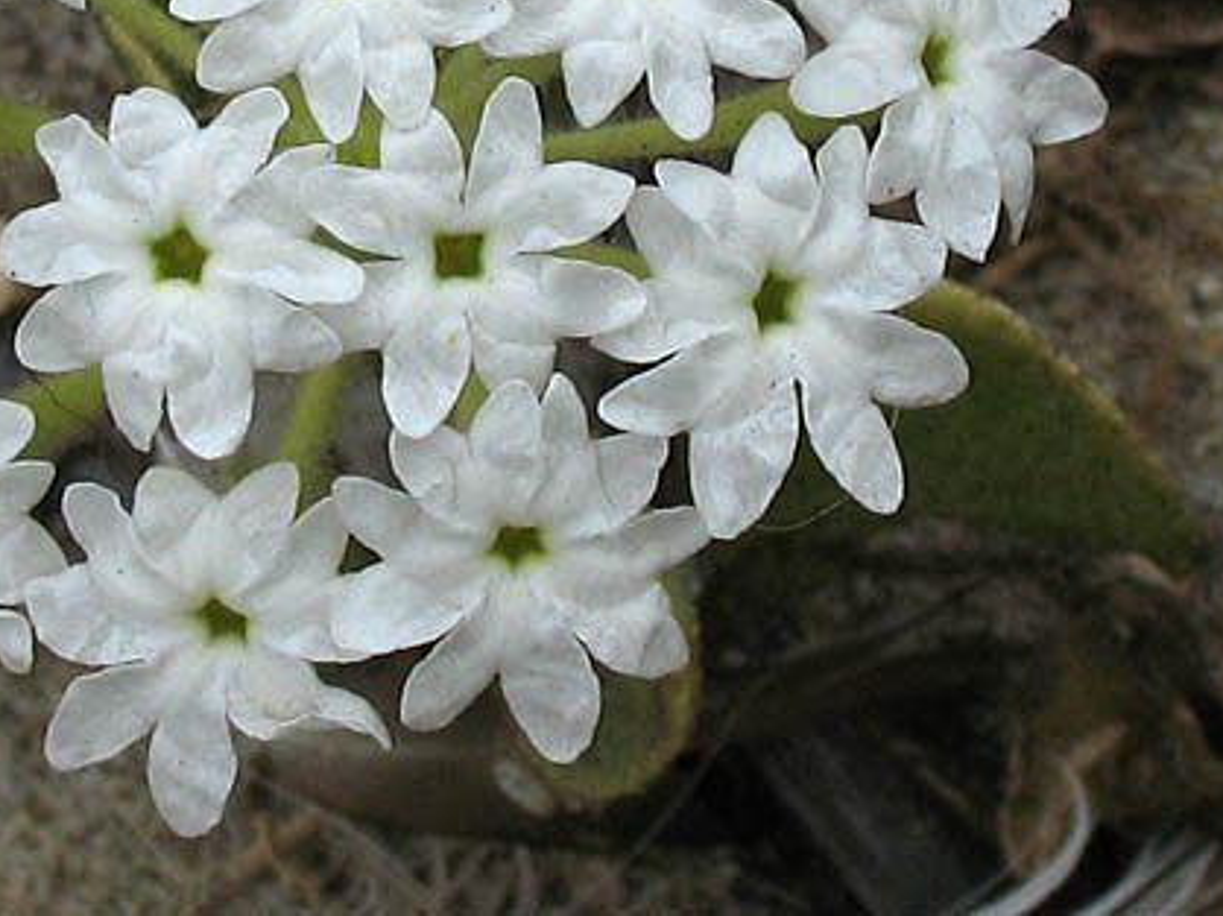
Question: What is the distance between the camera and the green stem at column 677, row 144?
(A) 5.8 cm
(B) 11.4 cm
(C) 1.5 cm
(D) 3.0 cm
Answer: B

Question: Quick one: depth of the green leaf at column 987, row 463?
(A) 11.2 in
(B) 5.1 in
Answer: B

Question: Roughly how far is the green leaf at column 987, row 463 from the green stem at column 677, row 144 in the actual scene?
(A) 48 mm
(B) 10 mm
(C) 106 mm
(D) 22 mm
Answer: D

